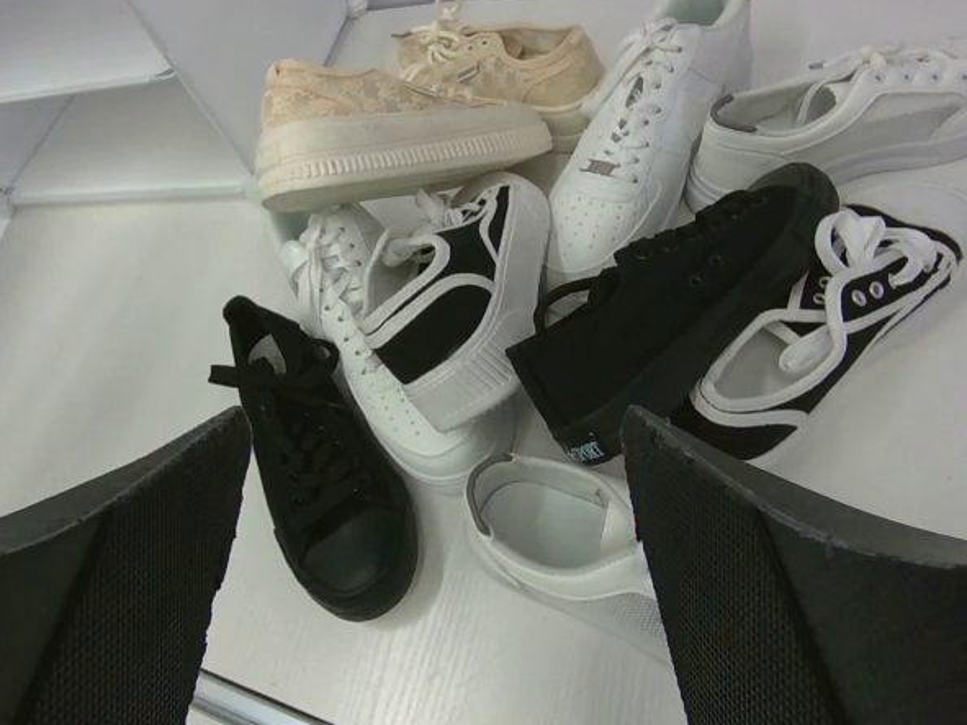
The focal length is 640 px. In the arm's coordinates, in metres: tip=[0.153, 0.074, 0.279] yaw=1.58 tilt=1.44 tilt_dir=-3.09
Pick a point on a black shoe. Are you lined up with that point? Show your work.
Black shoe: at (339, 503)
Where the gripper would land if it went straight down: (568, 589)
Offset right in the picture ≈ -0.137 m
Offset up in the picture ≈ 0.063 m
Picture right, in the arm's axes = (cos(yaw), sin(yaw)) = (cos(1.58), sin(1.58)) = (-0.009, 1.000)
Picture up, in the arm's axes = (-sin(yaw), cos(yaw)) = (-1.000, -0.009)
Move = offset right × picture right + offset up × picture up = -0.137 × (-0.009, 1.000) + 0.063 × (-1.000, -0.009) = (-0.062, -0.138) m
Target = tip + move = (0.153, 0.074) + (-0.062, -0.138) = (0.091, -0.064) m
Distance to move = √((-0.062)² + (-0.138)²) = 0.151 m
Lined up (within 0.02 m)? 0.151 ≥ 0.02, so no
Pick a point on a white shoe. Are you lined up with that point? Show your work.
White shoe: at (616, 193)
Where the gripper would land if it went straight down: (568, 589)
Offset right in the picture ≈ 0.061 m
Offset up in the picture ≈ 0.246 m
Picture right, in the arm's axes = (cos(yaw), sin(yaw)) = (cos(1.58), sin(1.58)) = (-0.009, 1.000)
Picture up, in the arm's axes = (-sin(yaw), cos(yaw)) = (-1.000, -0.009)
Move = offset right × picture right + offset up × picture up = 0.061 × (-0.009, 1.000) + 0.246 × (-1.000, -0.009) = (-0.247, 0.059) m
Target = tip + move = (0.153, 0.074) + (-0.247, 0.059) = (-0.094, 0.133) m
Distance to move = √((-0.247)² + 0.059²) = 0.254 m
Lined up (within 0.02 m)? 0.254 ≥ 0.02, so no
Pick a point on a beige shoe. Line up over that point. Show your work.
Beige shoe: at (347, 135)
Where the gripper would land if it went straight down: (568, 589)
Offset right in the picture ≈ -0.091 m
Offset up in the picture ≈ 0.252 m
Picture right, in the arm's axes = (cos(yaw), sin(yaw)) = (cos(1.58), sin(1.58)) = (-0.009, 1.000)
Picture up, in the arm's axes = (-sin(yaw), cos(yaw)) = (-1.000, -0.009)
Move = offset right × picture right + offset up × picture up = -0.091 × (-0.009, 1.000) + 0.252 × (-1.000, -0.009) = (-0.251, -0.093) m
Target = tip + move = (0.153, 0.074) + (-0.251, -0.093) = (-0.098, -0.019) m
Distance to move = √((-0.251)² + (-0.093)²) = 0.268 m
Lined up to begin with (within 0.02 m)? 0.268 ≥ 0.02, so no
